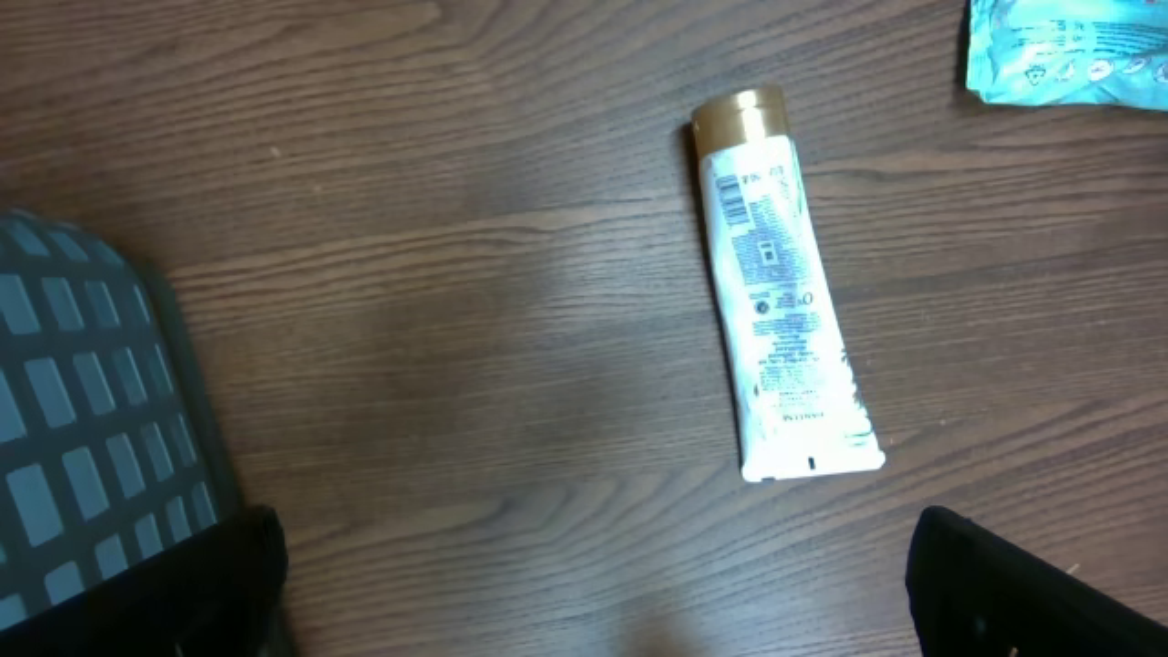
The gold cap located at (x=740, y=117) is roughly twenty-four millimetres across.
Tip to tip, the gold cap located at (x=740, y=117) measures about forty-seven millimetres.
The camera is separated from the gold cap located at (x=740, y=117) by two hundred ninety-three millimetres.
